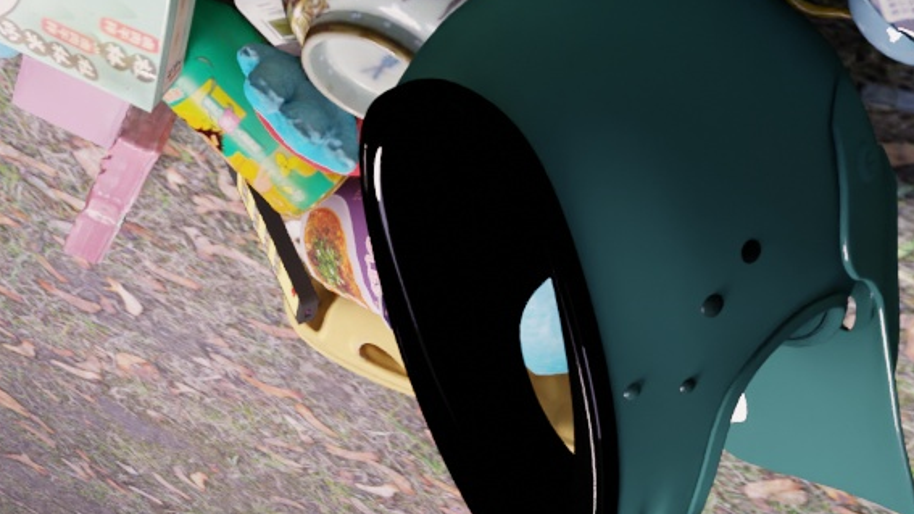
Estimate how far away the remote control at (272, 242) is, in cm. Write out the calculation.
Edges: (243, 178), (301, 324)
Physical size across the line of sight ≈ 10.3 cm
Size in pixels = √((301 − 243)² + (324 − 178)²) = 157 px
Focal length ≈ 1480 px
Depth = focal length × physical size / size in pixels = 1480 × 10.3 / 157 = 97.1 cm
